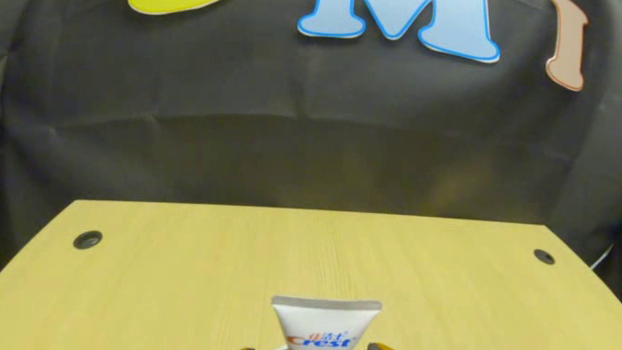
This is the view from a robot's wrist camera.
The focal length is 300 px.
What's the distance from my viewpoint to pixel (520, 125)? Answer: 22.4 inches
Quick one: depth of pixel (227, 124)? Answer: 23.8 inches
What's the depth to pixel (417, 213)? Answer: 26.1 inches
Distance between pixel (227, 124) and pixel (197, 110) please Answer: 3.1 inches
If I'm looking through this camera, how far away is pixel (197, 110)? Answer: 23.3 inches
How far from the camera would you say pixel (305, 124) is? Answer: 23.8 inches
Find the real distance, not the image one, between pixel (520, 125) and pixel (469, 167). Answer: 7.5 inches
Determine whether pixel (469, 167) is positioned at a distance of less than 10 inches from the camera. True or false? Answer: False
